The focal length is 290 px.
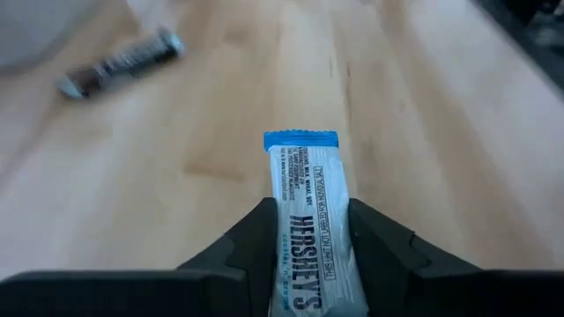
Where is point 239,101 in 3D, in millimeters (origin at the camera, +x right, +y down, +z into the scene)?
(-29, -38, 181)

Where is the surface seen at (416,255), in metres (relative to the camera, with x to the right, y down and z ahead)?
(0.030, 0.021, 0.064)

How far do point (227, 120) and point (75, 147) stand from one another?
0.085m

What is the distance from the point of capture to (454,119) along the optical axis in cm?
16.9

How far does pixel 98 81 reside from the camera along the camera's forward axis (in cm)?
18.2

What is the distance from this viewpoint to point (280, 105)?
17.8cm

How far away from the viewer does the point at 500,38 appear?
0.228 meters

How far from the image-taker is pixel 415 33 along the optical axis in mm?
233

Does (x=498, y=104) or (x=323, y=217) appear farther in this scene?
(x=498, y=104)

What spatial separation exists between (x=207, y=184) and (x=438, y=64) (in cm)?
18.2

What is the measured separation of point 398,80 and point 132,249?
0.606 feet

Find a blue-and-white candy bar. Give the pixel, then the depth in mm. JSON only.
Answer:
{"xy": [308, 230], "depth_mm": 93}

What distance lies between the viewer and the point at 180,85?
0.191 m

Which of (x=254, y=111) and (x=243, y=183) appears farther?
(x=254, y=111)

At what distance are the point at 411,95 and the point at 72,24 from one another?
0.280 m

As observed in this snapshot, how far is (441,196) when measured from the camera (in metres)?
0.135

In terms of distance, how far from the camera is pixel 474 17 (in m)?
0.252

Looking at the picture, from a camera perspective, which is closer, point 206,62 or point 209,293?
point 209,293
